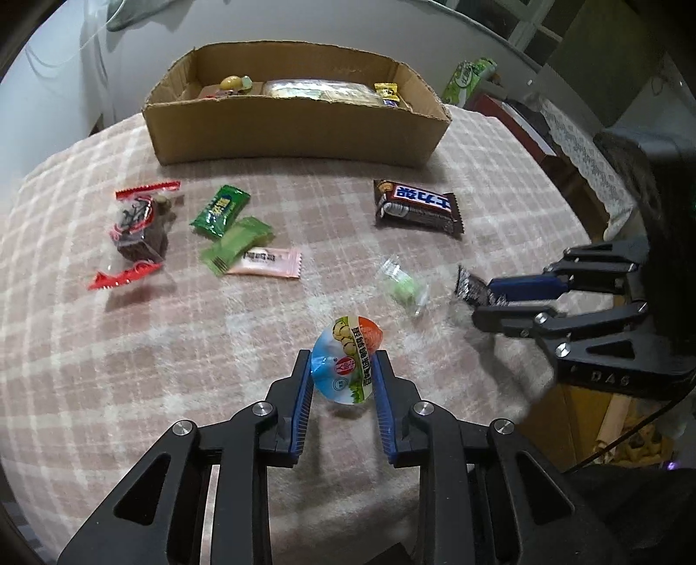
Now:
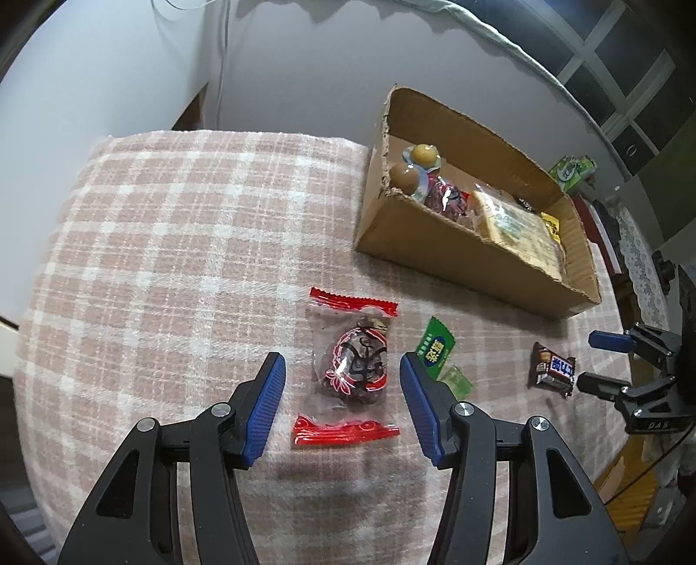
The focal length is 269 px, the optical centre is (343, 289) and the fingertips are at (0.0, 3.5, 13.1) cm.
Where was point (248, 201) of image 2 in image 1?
[98, 168]
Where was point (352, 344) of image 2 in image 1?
[126, 210]
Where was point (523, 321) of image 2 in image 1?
[356, 170]
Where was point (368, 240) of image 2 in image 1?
[160, 151]
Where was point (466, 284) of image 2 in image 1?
[265, 154]
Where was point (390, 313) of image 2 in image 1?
[172, 189]
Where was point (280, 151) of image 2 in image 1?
[123, 131]
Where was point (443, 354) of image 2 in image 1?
[229, 206]
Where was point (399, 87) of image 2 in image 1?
[199, 47]
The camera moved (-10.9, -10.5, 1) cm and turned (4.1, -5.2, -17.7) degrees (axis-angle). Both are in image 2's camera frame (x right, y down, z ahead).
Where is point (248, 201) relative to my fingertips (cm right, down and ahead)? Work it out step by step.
In image 1: (98, 168)
Lens distortion: too large to triangulate
Depth ≈ 17.5 cm
Right of the camera ≈ -6.7 cm
Down from the camera ≈ -6.3 cm
From the fingertips = (right, down, depth) - fingertips = (-6.7, -6.3, 17.5) - (0.0, 3.5, 13.1) = (-6.7, -9.8, 4.4) cm
Is that point where the fingertips would close? no
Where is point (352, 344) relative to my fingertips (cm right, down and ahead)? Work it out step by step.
In image 1: (126, 210)
Lens distortion: too large to triangulate
Depth ≈ 13.0 cm
Right of the camera = (x - centre x) * depth / focal length = (352 - 343) * 13.0 / 269 = 0.4 cm
Down from the camera = (y - centre y) * depth / focal length = (344 - 289) * 13.0 / 269 = 2.7 cm
From the fingertips = (right, down, depth) - fingertips = (0.4, 2.7, 13.0) - (0.0, 3.5, 13.1) = (0.4, -0.8, -0.1) cm
Is that point where the fingertips would close? yes
